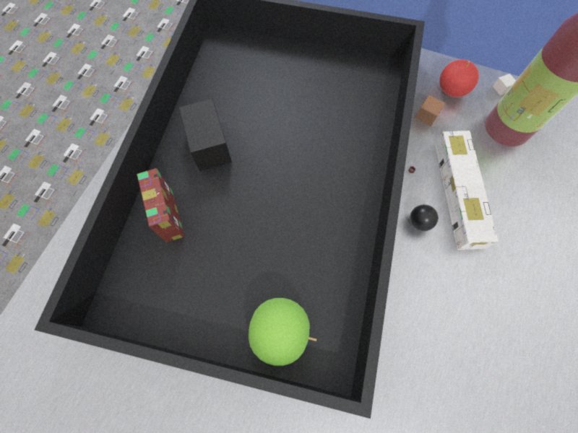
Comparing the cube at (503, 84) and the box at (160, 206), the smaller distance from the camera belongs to the box.
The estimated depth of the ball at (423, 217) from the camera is 20.3 inches.
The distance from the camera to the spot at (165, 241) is 21.1 inches.
